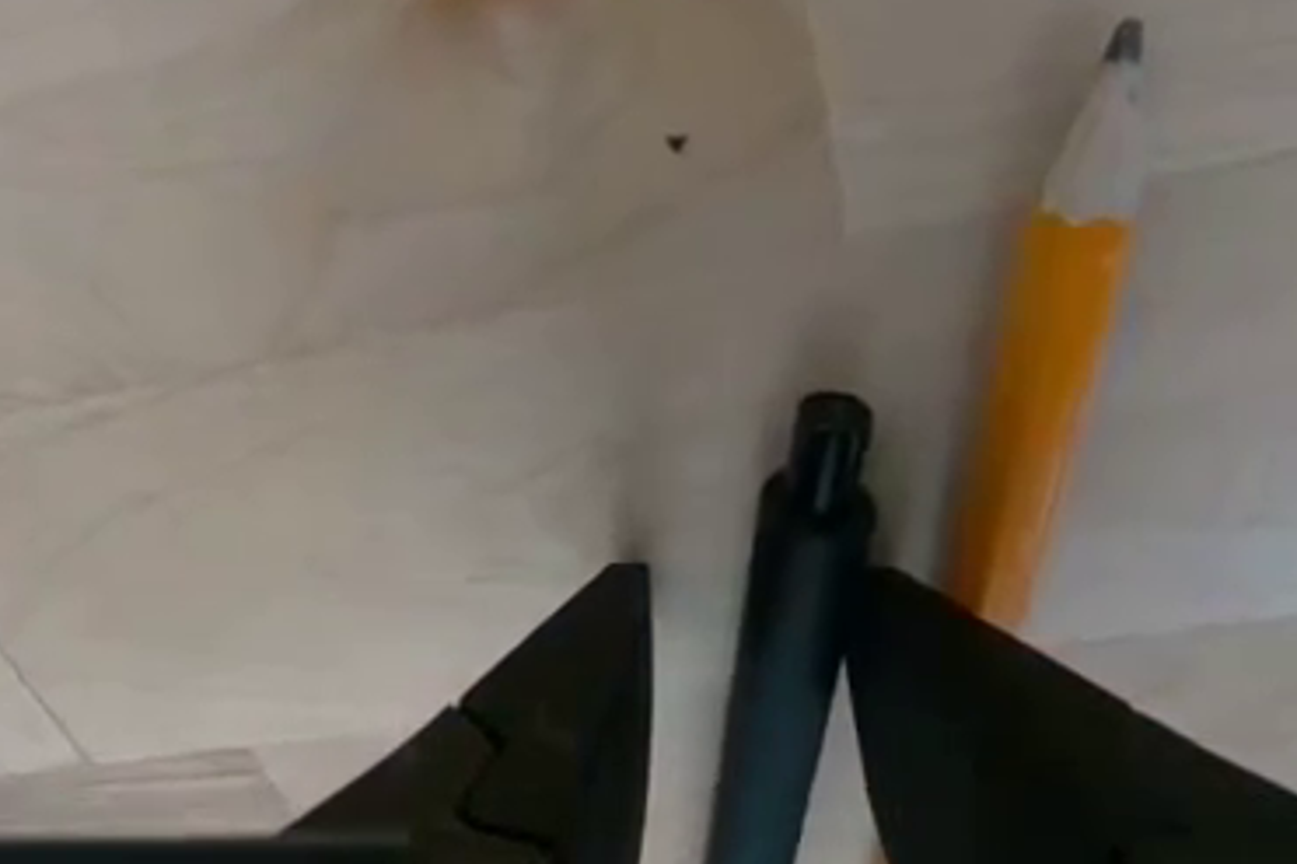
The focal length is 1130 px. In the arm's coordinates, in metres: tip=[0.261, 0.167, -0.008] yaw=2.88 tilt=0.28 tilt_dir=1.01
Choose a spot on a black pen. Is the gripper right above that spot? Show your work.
Black pen: at (770, 725)
Spot straight below the gripper: (746, 606)
Offset right in the picture ≈ 0.003 m
Offset up in the picture ≈ -0.007 m
Picture right, in the arm's axes = (cos(yaw), sin(yaw)) = (cos(2.88), sin(2.88)) = (-0.966, 0.259)
Picture up, in the arm's axes = (-sin(yaw), cos(yaw)) = (-0.259, -0.966)
Move = offset right × picture right + offset up × picture up = 0.003 × (-0.966, 0.259) + (-0.007) × (-0.259, -0.966) = (-0.001, 0.008) m
Goal = tip + move = (0.261, 0.167) + (-0.001, 0.008) = (0.260, 0.175) m
Distance to move = √((-0.001)² + 0.008²) = 0.008 m
Lined up (within 0.02 m)? 0.008 < 0.02, so yes
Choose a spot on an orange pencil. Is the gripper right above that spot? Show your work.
Orange pencil: at (1026, 411)
Spot straight below the gripper: (746, 606)
Offset right in the picture ≈ 0.021 m
Offset up in the picture ≈ 0.027 m
Picture right, in the arm's axes = (cos(yaw), sin(yaw)) = (cos(2.88), sin(2.88)) = (-0.966, 0.259)
Picture up, in the arm's axes = (-sin(yaw), cos(yaw)) = (-0.259, -0.966)
Move = offset right × picture right + offset up × picture up = 0.021 × (-0.966, 0.259) + 0.027 × (-0.259, -0.966) = (-0.027, -0.021) m
Goal = tip + move = (0.261, 0.167) + (-0.027, -0.021) = (0.234, 0.146) m
Distance to move = √((-0.027)² + (-0.021)²) = 0.034 m
Lined up (within 0.02 m)? 0.034 ≥ 0.02, so no
